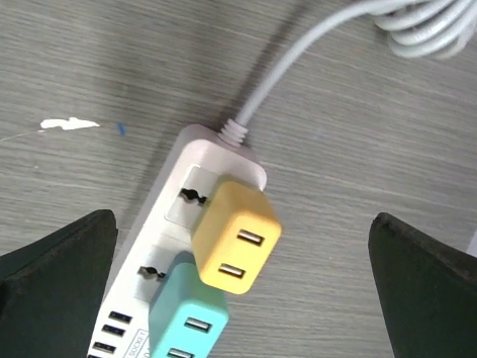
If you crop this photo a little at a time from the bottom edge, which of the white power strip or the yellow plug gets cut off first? the yellow plug
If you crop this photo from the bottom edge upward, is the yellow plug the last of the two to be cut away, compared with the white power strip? no
